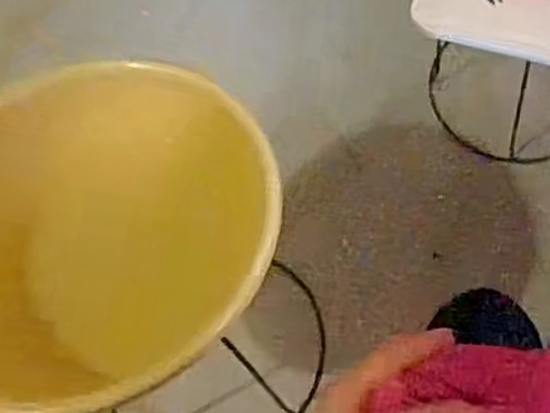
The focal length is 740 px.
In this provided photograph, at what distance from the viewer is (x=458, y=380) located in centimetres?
28.3

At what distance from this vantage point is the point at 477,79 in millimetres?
1371

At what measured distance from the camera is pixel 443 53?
4.508 feet

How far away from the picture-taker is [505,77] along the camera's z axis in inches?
52.93

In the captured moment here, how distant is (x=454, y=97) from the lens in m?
1.395

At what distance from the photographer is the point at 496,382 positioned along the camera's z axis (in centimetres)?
27.6

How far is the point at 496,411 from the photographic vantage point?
0.889 ft
